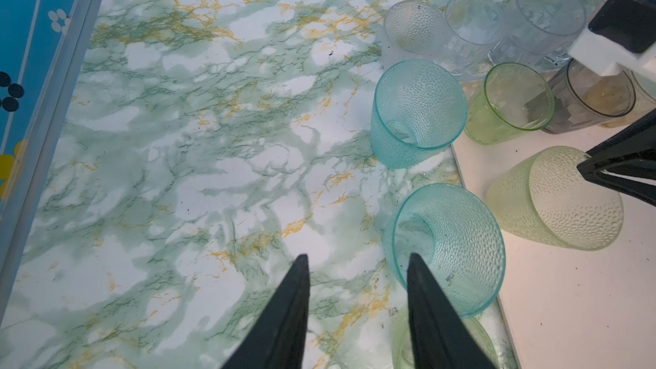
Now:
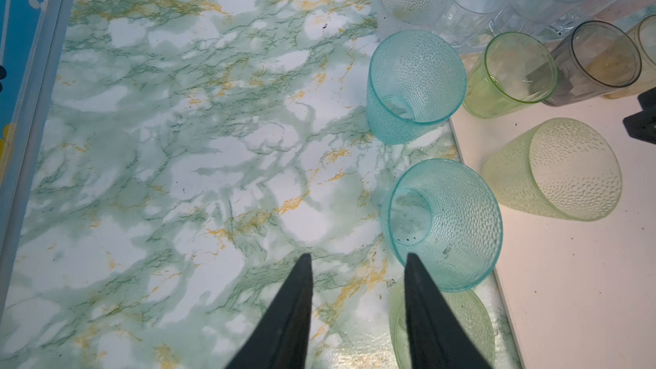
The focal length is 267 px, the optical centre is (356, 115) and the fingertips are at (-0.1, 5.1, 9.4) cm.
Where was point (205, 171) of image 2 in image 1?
[210, 192]
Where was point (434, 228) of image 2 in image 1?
[437, 255]
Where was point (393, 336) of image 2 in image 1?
[396, 367]
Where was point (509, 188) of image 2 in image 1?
[511, 214]
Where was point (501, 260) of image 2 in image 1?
[505, 290]
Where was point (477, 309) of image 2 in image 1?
[482, 340]
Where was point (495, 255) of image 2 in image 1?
[498, 282]
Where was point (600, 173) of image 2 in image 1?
[602, 203]
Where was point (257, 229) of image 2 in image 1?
[260, 251]
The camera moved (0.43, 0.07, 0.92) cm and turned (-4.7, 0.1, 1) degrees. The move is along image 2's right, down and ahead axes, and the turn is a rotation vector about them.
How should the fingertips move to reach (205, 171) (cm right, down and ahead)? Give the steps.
In image 1: (210, 192)
Lens distortion: small
Corrected for the turn = (210, 192) rotated by (4.7, -0.1, -1) degrees = (214, 171)
Parallax in x = 214 − 205 = 9 px, too small to triangulate
Estimated depth ≈ 29.0 cm
Right of the camera ≈ -16.7 cm
Down from the camera ≈ 5.8 cm
Offset = (right, down, depth) − fingertips = (-16.7, 5.8, 29.0) − (-0.1, 5.1, 9.4) = (-16.6, 0.7, 19.6) cm
Between the fingers? no
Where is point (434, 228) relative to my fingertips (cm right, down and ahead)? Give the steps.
In image 1: (437, 255)
Lens distortion: small
Corrected for the turn = (437, 255) rotated by (4.7, -0.1, -1) degrees = (436, 227)
Parallax in x = 436 − 434 = 2 px, too small to triangulate
Estimated depth ≈ 27.3 cm
Right of the camera ≈ 7.9 cm
Down from the camera ≈ 10.9 cm
Offset = (right, down, depth) − fingertips = (7.9, 10.9, 27.3) − (-0.1, 5.1, 9.4) = (8.0, 5.8, 17.9) cm
Between the fingers? no
